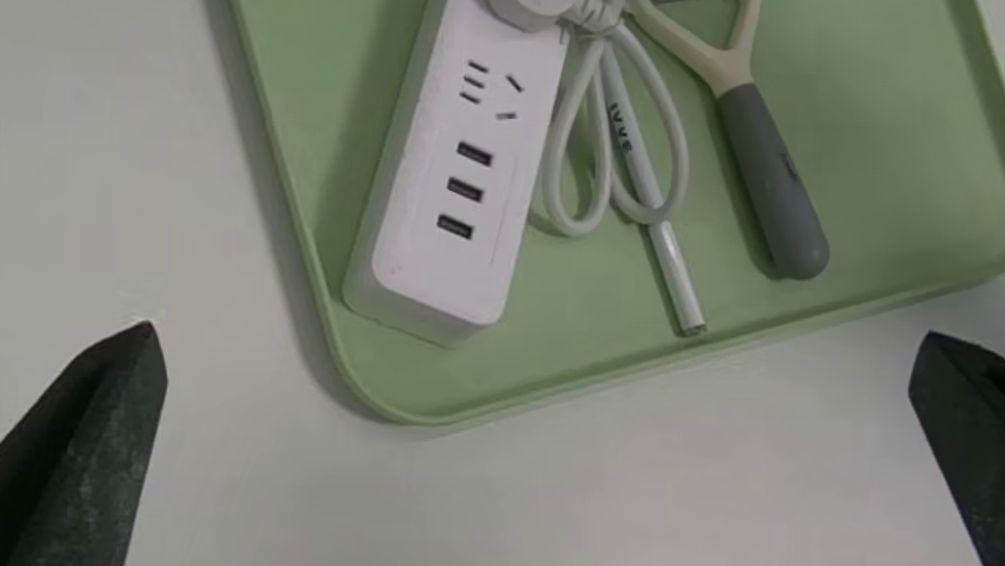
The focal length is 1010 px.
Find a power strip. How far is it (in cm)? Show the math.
Position in the image: (427, 282)
Endpoints: (412, 55), (555, 96)
Span in pixels = sqrt((555 - 412)**2 + (96 - 55)**2) = 149 px
Physical span ~ 5.2 cm
Distance from the camera = focal length * physical span / span in pixels = 1010 * 5.2 / 149 = 35.2 cm
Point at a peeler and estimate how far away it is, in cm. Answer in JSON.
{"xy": [782, 200], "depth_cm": 41.0}
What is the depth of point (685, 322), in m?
0.394
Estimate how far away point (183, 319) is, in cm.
32.2
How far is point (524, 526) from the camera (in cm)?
35.7
